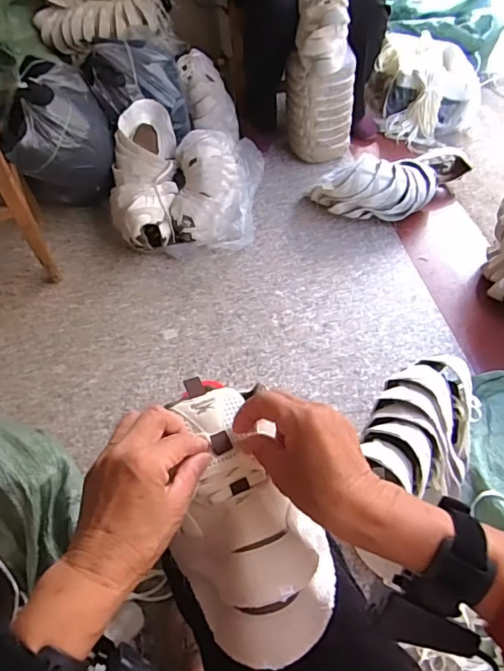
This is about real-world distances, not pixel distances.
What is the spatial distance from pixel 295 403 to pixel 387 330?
31.35 inches

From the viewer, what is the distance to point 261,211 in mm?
1369

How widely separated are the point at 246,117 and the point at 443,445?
4.090ft

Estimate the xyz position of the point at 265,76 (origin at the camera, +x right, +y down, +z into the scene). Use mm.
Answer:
(42, -790, 1460)

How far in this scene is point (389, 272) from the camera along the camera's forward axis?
1.219 meters

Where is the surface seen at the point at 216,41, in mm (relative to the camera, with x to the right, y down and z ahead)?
(-142, -1163, 1895)

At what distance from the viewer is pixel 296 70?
131.6 cm

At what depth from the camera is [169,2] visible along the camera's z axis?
1704 millimetres

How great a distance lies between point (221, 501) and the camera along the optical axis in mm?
380

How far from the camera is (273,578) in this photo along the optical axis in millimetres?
328

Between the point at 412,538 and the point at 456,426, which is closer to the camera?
the point at 412,538

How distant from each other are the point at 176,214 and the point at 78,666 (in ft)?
3.573

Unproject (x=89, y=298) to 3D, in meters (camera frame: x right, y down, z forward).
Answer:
(-0.400, -0.092, 1.182)

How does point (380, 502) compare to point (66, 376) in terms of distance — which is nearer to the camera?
point (380, 502)

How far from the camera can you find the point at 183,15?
177.2cm

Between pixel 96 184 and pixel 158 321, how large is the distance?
45.9cm

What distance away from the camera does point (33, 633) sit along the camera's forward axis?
0.882ft

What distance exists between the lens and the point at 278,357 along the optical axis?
1.046 m

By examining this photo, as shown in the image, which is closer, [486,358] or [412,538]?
[412,538]

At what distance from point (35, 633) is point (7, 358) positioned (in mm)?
924

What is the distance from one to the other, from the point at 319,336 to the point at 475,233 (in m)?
0.594

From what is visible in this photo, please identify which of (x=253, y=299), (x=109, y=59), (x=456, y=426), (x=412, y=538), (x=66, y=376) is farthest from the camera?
(x=109, y=59)

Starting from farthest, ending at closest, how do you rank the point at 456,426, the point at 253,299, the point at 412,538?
the point at 253,299 → the point at 456,426 → the point at 412,538
